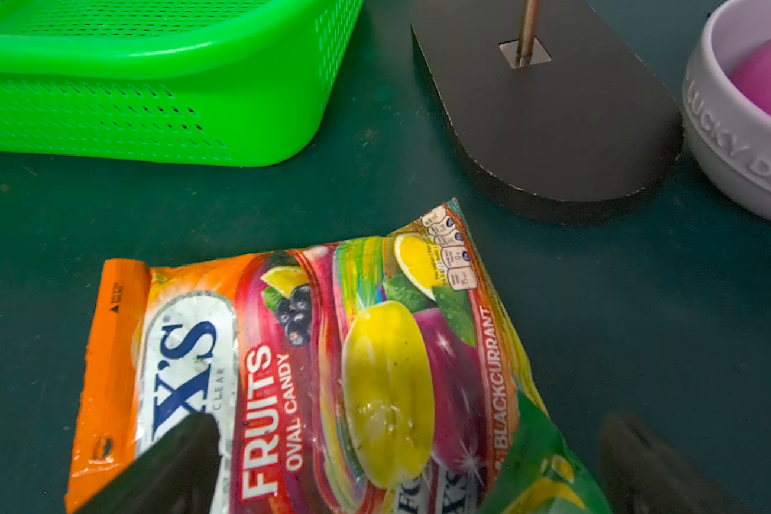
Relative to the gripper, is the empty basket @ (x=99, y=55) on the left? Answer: yes
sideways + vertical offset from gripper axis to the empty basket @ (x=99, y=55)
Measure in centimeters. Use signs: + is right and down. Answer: [-12.7, -6.9]
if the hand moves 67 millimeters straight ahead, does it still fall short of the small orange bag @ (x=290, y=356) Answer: no
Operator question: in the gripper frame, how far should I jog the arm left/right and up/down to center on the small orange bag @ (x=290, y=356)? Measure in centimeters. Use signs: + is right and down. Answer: [-4.3, 2.1]
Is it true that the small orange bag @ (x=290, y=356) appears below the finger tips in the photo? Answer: no
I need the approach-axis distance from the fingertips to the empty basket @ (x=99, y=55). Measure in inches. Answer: 4.4
